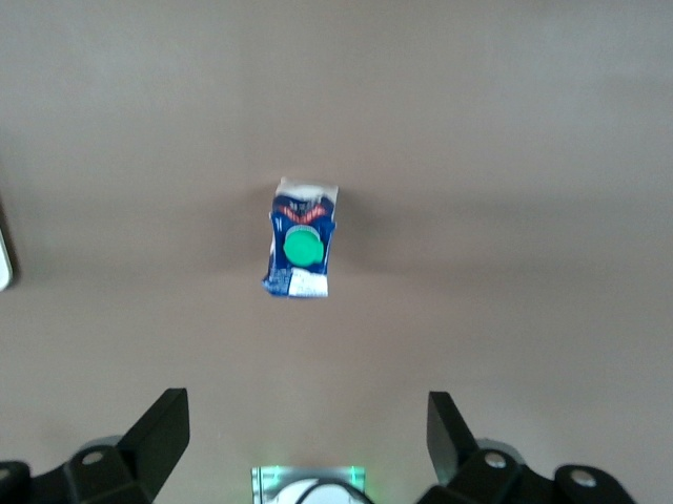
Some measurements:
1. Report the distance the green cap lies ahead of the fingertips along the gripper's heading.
200 millimeters.
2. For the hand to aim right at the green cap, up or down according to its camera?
Up.
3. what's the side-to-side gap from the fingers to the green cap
Left: 17 millimeters.
